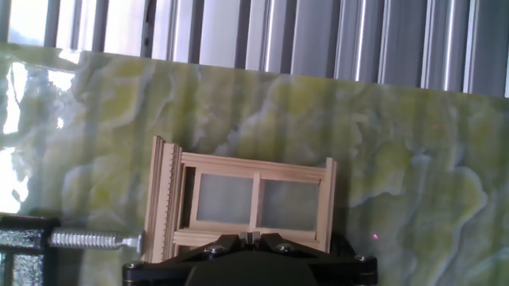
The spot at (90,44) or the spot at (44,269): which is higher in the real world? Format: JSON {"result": "spot at (44,269)"}
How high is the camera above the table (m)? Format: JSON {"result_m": 0.305}
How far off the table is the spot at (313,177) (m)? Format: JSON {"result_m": 0.020}
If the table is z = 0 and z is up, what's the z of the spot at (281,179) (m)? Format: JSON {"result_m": 0.016}
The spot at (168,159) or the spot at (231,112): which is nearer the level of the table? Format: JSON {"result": "spot at (231,112)"}
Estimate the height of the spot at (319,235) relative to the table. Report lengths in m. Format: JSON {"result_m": 0.019}
